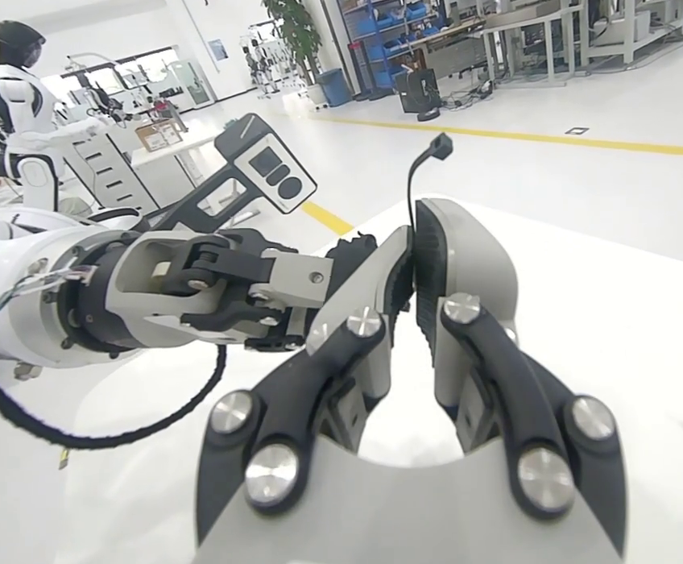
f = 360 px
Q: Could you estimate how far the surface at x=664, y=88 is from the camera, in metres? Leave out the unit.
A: 1.984
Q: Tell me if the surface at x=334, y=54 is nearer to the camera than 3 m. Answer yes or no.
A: no
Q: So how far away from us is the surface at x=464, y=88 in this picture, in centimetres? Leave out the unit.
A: 344.8
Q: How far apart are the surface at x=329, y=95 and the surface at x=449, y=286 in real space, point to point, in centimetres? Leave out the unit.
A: 539.5
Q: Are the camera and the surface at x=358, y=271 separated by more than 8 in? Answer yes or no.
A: no
